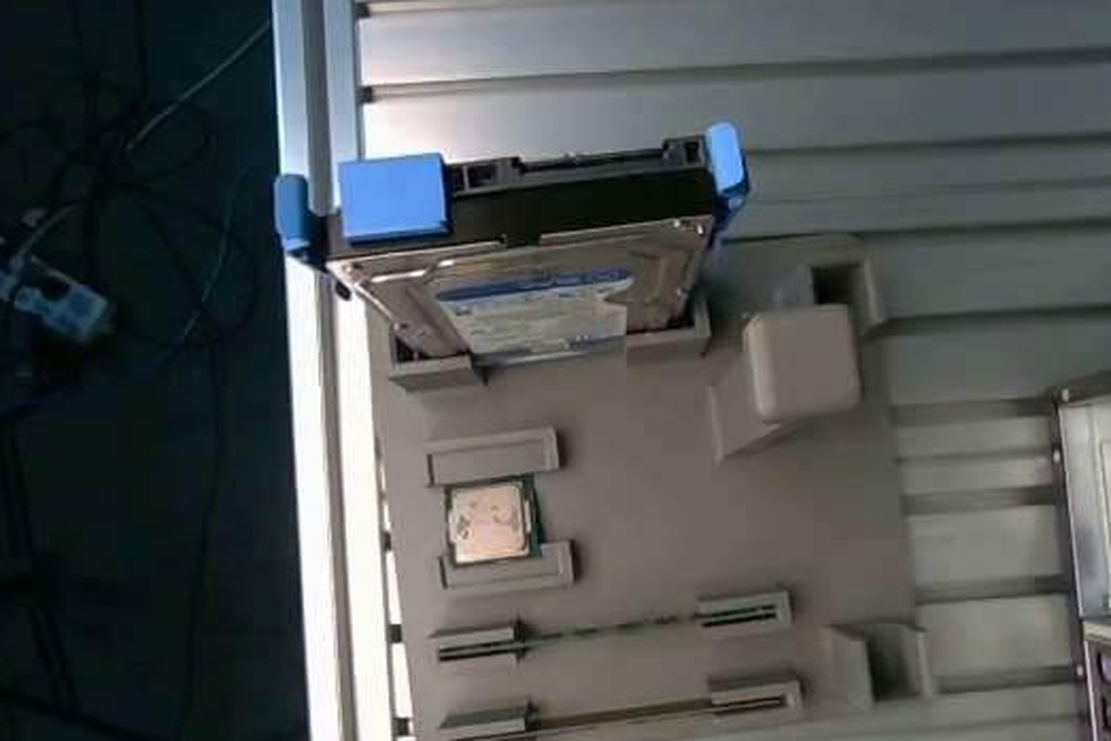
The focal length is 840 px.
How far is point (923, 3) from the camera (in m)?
0.379
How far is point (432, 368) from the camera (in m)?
0.320
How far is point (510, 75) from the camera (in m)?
0.373
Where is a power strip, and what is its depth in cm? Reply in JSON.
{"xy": [66, 304], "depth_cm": 114.3}
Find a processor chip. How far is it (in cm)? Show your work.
Pixel: (491, 512)
Endpoints: (449, 526), (529, 519)
Size in the image = sqrt((529 - 449)^2 + (526 - 519)^2) = 80 px
Physical size ≈ 3.3 cm
Depth = focal length * physical size / size in the image = 840 * 3.3 / 80 = 34.6 cm
